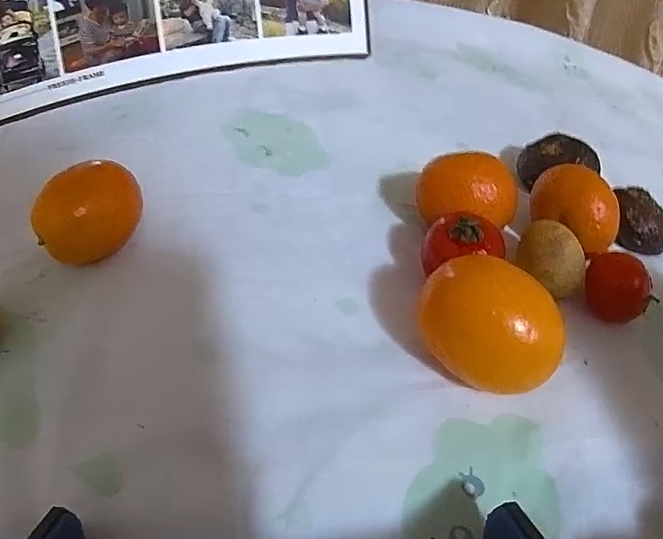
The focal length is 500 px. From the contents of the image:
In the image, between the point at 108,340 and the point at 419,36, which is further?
the point at 419,36

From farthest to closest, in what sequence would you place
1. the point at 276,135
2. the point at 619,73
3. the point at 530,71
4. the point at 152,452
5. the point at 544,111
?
1. the point at 619,73
2. the point at 530,71
3. the point at 544,111
4. the point at 276,135
5. the point at 152,452

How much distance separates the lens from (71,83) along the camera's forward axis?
0.870 ft

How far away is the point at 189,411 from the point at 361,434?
0.05m

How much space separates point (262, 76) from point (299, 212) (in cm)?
15.1

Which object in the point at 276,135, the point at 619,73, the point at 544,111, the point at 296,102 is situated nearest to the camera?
the point at 276,135

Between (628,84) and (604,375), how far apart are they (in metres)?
0.43

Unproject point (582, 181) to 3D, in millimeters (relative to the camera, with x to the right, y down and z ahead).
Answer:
(100, -39, 179)

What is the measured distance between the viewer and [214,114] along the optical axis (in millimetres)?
256

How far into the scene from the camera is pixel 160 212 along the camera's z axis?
0.617ft

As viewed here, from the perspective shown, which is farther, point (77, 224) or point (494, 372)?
point (77, 224)

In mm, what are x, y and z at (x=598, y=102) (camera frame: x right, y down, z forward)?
(227, -151, 363)

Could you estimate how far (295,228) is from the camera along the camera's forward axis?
0.19 meters

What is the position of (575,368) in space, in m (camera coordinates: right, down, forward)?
(0.083, 0.029, 0.151)

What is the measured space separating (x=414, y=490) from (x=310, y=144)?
0.561ft

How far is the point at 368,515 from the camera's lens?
0.358ft

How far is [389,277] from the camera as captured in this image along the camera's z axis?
17.1 centimetres

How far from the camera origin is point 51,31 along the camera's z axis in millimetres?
245

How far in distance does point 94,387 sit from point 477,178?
5.68 inches

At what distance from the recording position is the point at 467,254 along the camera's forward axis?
0.497 ft

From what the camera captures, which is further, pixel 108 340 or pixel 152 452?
pixel 108 340

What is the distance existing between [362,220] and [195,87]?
15.9 cm

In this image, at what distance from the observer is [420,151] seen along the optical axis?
243 mm
